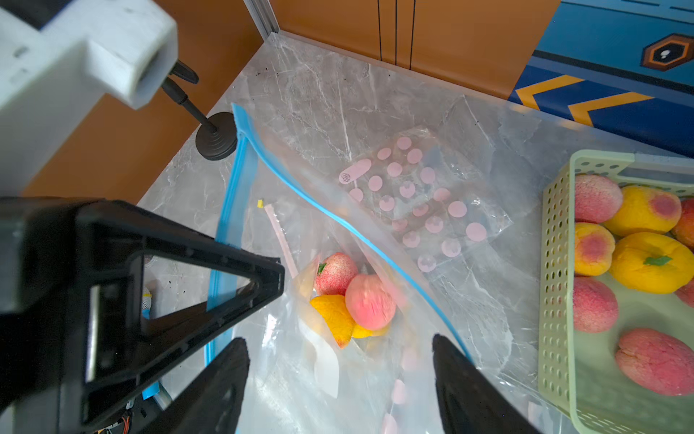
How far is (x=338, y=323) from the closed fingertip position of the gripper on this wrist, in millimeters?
206

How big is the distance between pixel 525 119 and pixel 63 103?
55.2cm

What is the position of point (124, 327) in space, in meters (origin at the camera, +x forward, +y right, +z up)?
(0.083, -0.074, -0.037)

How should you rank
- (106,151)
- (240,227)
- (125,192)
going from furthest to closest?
(125,192), (106,151), (240,227)

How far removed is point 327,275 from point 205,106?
0.540 m

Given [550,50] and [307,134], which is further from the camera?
[307,134]

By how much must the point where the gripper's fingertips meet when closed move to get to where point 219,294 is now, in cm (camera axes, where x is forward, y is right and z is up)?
(1.8, -5.6, 1.5)

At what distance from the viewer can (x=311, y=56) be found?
23.09 inches

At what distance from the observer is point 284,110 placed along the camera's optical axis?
54.8 cm

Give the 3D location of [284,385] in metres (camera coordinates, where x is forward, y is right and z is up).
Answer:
(0.371, -0.084, -0.246)

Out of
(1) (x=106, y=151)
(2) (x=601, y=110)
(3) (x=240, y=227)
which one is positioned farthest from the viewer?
(1) (x=106, y=151)

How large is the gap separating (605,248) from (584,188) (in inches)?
2.82

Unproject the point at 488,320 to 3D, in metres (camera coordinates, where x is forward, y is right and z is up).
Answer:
(0.341, 0.210, -0.142)

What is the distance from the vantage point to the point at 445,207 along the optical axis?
388 millimetres

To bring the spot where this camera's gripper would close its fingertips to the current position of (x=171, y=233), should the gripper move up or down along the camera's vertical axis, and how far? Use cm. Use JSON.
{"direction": "up", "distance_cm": 4.3}

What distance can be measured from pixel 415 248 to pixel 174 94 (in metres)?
0.489

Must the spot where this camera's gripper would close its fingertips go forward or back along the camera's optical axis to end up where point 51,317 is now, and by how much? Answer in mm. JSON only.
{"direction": "back", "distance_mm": 27}

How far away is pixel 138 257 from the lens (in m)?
0.083

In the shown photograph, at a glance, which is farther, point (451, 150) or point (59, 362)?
point (451, 150)

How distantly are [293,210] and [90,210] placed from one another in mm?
388

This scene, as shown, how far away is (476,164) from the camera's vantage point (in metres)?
0.415

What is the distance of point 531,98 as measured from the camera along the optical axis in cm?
43.8

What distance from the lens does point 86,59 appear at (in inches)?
3.05

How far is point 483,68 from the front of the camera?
0.444m

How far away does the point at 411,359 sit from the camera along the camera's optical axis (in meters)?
0.346

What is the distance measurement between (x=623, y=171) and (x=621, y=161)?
0.071 feet

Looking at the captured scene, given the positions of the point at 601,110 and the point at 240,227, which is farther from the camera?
the point at 601,110
